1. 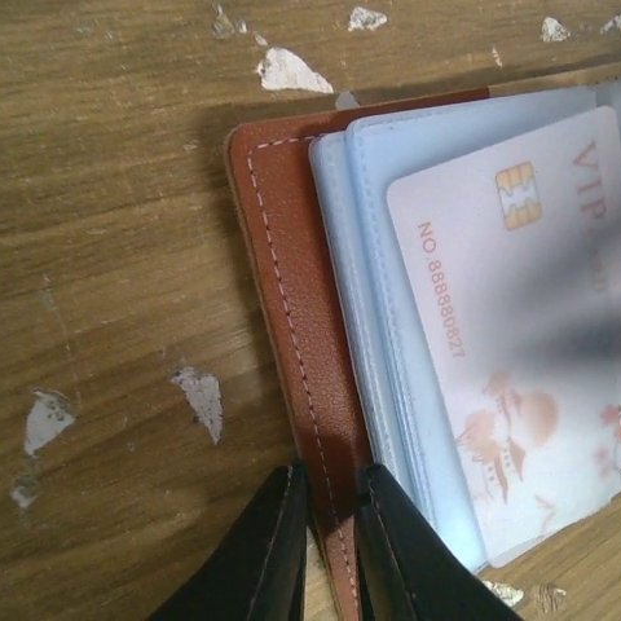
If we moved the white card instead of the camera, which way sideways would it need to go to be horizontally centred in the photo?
left

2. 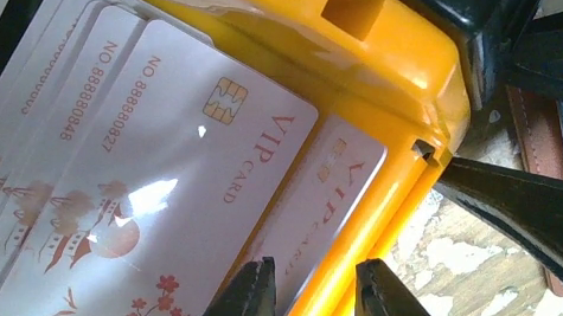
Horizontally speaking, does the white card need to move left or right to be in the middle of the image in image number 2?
right

